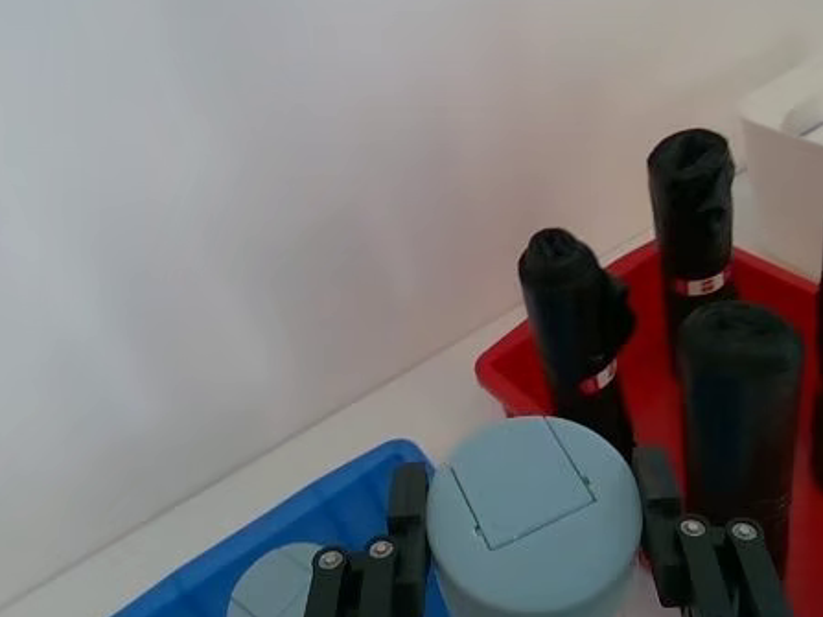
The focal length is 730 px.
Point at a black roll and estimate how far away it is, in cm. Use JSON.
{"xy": [579, 306], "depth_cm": 32.3}
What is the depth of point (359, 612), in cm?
14.8
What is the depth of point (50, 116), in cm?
33.4
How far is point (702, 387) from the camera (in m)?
0.259
